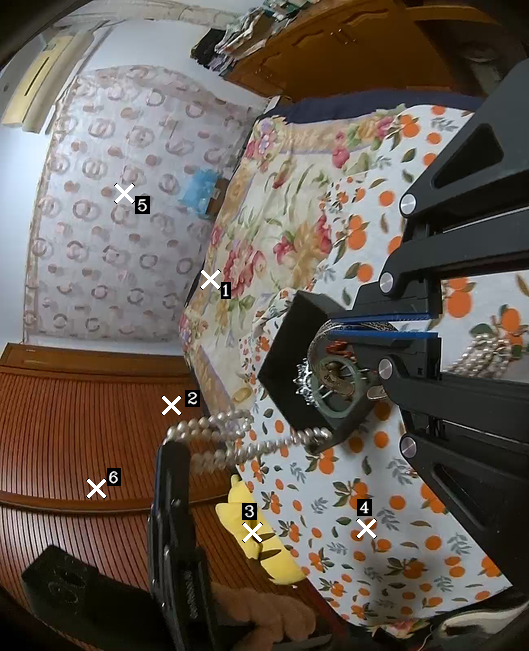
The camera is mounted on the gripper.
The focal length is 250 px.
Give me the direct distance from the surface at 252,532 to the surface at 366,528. 509 mm
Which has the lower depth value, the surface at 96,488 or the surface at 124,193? the surface at 96,488
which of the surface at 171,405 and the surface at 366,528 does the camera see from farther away the surface at 171,405
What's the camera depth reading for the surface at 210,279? 1291 mm
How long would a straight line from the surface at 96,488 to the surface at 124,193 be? 1832 mm
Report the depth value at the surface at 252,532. 547 mm
